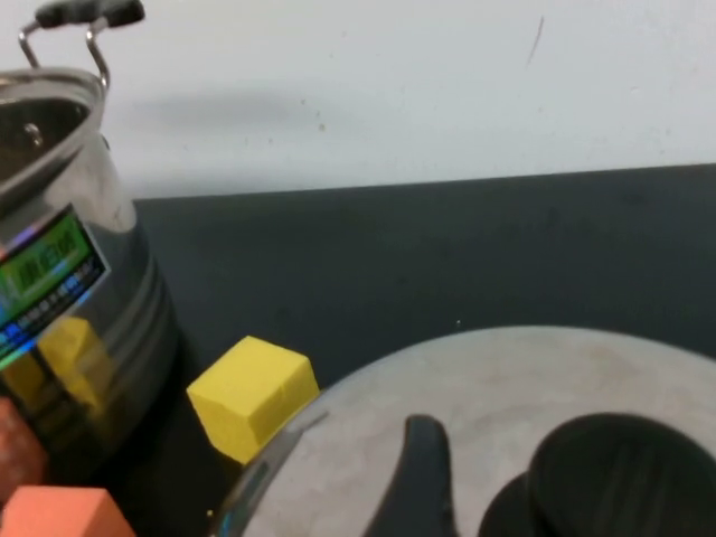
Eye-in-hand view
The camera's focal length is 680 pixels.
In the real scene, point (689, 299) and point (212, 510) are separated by 23.2 cm, point to point.
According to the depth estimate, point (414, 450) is 10.0 cm from the camera.
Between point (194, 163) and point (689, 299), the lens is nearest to point (689, 299).
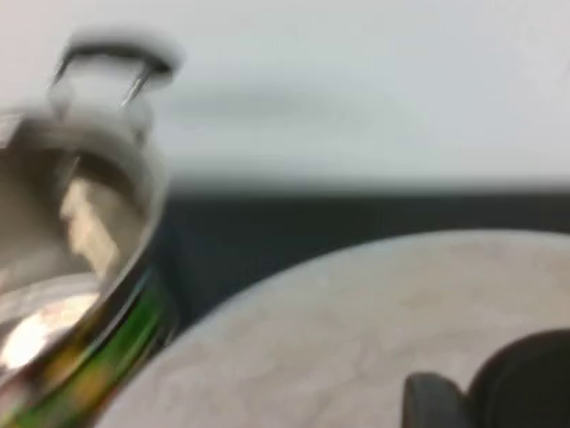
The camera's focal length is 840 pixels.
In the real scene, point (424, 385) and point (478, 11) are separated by 39.2 cm, point to point.
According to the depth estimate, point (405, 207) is 53.4 cm from the camera.
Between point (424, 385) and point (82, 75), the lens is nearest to point (424, 385).
